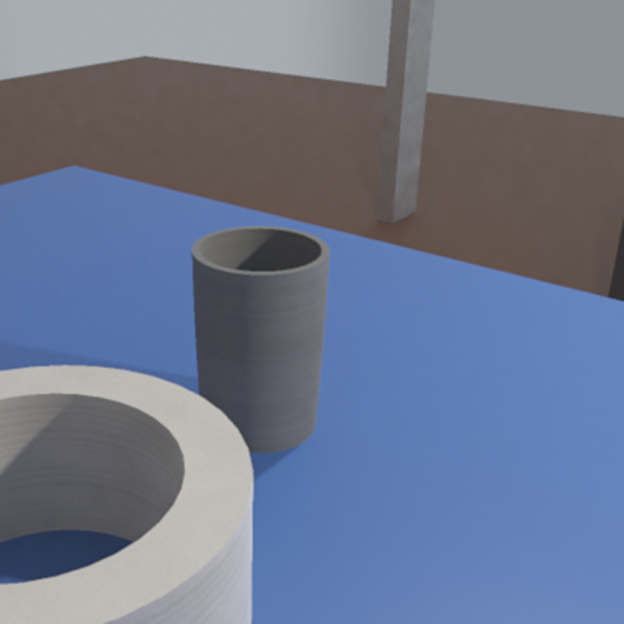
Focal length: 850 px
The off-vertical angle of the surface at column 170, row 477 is 0 degrees.
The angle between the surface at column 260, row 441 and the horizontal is 87 degrees.
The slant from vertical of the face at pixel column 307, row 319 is 1 degree.
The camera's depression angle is 25 degrees.
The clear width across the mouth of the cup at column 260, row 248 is 4 cm.
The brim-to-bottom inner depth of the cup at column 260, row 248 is 6 cm.
